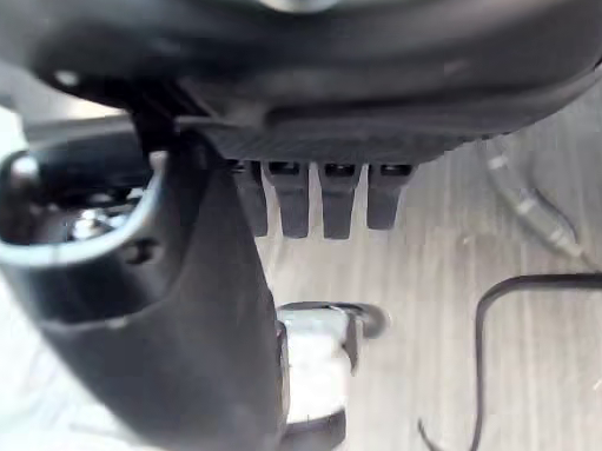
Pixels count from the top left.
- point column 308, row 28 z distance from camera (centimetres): 4.5
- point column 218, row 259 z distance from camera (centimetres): 6.6
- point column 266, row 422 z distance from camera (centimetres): 9.4
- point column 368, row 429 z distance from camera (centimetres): 53.6
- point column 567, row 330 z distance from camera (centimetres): 57.6
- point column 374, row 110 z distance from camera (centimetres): 5.5
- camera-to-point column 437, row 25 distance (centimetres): 4.3
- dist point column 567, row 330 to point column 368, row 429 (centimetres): 37.9
